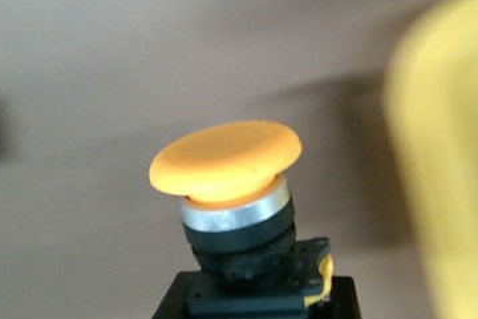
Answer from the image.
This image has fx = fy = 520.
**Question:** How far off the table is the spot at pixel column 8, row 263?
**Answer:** approx. 0.0 centimeters

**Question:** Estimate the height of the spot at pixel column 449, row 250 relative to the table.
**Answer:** approx. 2.6 centimeters

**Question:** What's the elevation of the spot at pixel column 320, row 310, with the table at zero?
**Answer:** approx. 9.1 centimeters

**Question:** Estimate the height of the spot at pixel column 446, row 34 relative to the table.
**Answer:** approx. 2.9 centimeters

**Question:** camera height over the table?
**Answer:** approx. 19.8 centimeters

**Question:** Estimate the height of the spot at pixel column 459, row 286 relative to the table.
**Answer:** approx. 2.5 centimeters

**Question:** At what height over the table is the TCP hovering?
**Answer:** approx. 6.1 centimeters

